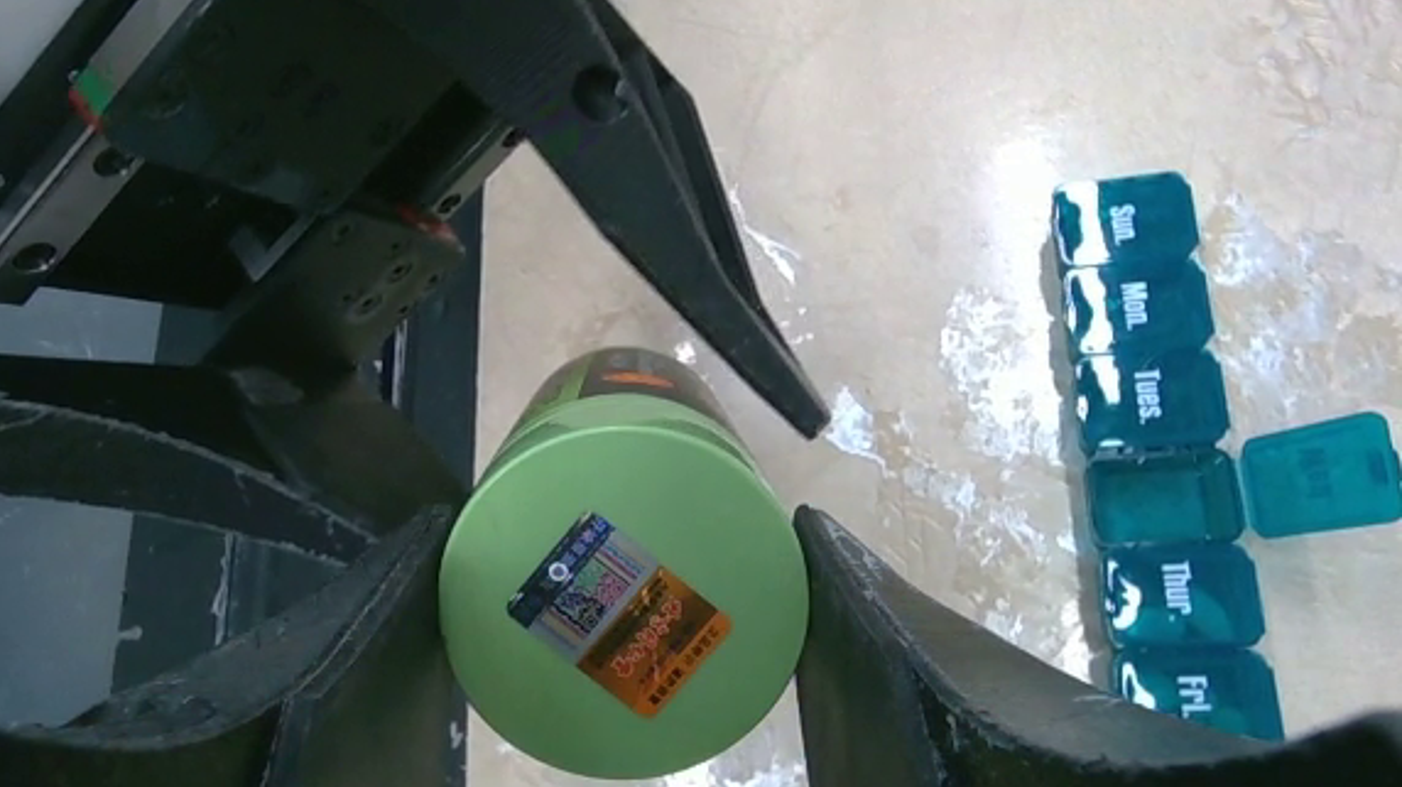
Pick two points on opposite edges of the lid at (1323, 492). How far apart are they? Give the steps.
True size ≈ 2.8 cm
Edges: (1312, 424), (1330, 531)
Apparent size = sqrt((1330 - 1312)^2 + (531 - 424)^2) = 109 px
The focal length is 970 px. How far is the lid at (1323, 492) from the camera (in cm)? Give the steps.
Depth = focal length * true size / apparent size = 970 * 2.8 / 109 = 24.9 cm
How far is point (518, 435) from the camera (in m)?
0.144
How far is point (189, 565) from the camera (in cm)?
38.2
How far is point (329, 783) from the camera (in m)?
0.080
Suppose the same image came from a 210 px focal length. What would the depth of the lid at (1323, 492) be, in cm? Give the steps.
Depth = focal length * true size / apparent size = 210 * 2.8 / 109 = 5.4 cm
